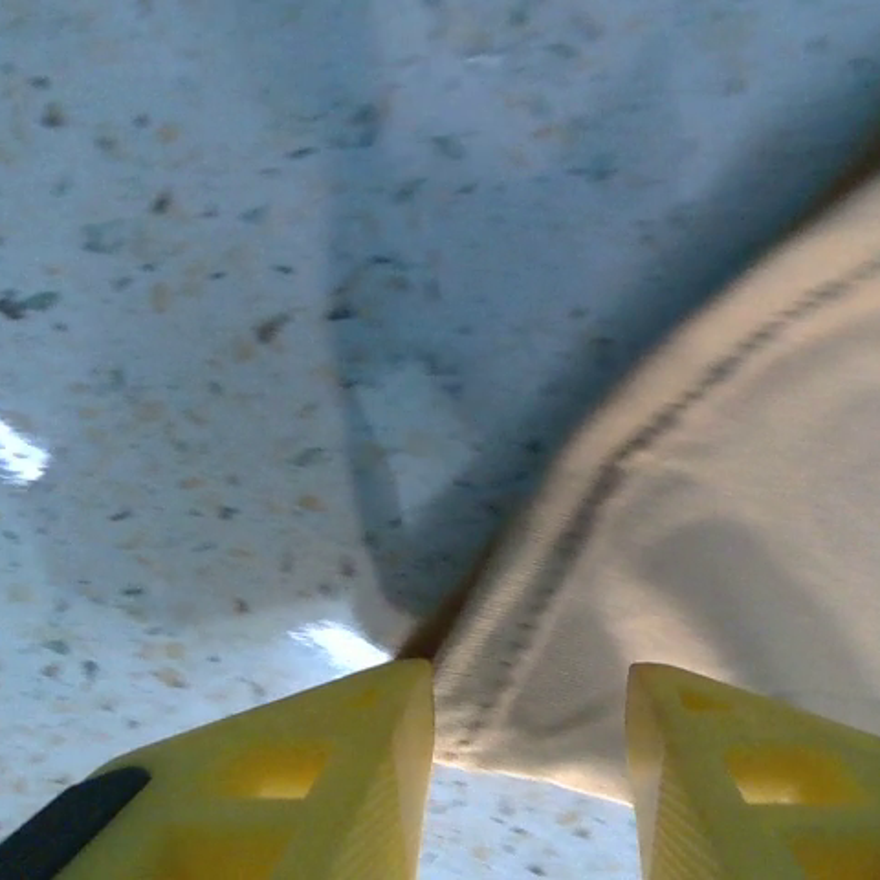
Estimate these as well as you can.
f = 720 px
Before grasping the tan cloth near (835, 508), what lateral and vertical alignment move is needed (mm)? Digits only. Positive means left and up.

(-55, 3)

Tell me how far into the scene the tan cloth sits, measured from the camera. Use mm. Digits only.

128

